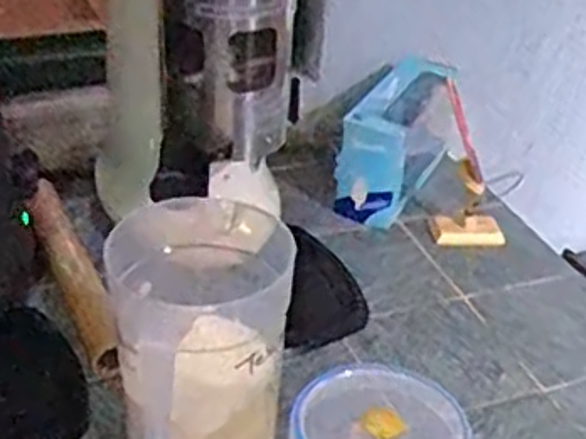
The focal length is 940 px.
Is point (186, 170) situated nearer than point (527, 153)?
Yes

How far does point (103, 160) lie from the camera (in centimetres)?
111.1

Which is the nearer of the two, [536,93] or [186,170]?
[186,170]

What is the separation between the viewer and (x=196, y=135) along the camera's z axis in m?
0.899

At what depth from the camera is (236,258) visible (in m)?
0.777

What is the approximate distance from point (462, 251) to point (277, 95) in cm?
32.1

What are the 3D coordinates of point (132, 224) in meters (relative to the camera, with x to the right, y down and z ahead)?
(-0.116, 0.004, 0.685)

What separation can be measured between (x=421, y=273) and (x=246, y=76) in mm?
326

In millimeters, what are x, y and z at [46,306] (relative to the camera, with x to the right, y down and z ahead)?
(-250, 89, 953)

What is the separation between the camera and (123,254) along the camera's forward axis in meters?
0.695

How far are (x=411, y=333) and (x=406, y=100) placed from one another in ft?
1.143

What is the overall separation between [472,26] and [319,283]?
0.557m

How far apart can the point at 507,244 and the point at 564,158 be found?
486 millimetres

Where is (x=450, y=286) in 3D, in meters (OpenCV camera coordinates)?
(0.175, 0.075, 1.040)

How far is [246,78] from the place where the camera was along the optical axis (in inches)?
34.57

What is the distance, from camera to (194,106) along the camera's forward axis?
883 mm

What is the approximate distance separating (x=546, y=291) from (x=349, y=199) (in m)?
0.256

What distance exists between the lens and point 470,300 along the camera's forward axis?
102.2cm

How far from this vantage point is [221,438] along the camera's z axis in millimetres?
675

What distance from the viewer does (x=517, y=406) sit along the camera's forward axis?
877mm
